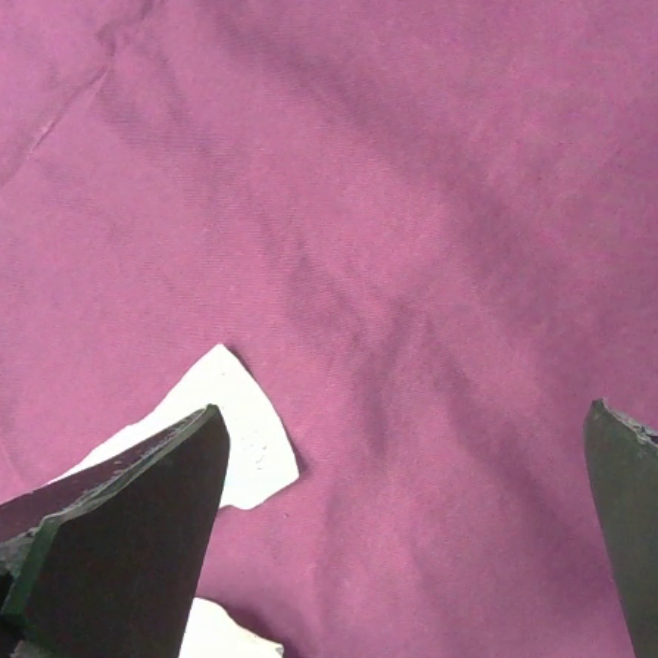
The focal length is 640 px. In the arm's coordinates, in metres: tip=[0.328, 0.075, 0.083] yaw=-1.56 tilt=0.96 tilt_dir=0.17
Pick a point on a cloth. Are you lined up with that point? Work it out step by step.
Cloth: at (507, 208)
Spot straight below the gripper: (453, 408)
Offset right in the picture ≈ 0.019 m
Offset up in the picture ≈ 0.069 m
Picture right, in the arm's axes = (cos(yaw), sin(yaw)) = (cos(-1.56), sin(-1.56)) = (0.011, -1.000)
Picture up, in the arm's axes = (-sin(yaw), cos(yaw)) = (1.000, 0.011)
Move = offset right × picture right + offset up × picture up = 0.019 × (0.011, -1.000) + 0.069 × (1.000, 0.011) = (0.069, -0.018) m
New position = tip + move = (0.328, 0.075) + (0.069, -0.018) = (0.397, 0.057) m
Distance to move = √(0.069² + (-0.018)²) = 0.071 m
Lined up (within 0.02 m)? 0.071 ≥ 0.02, so no
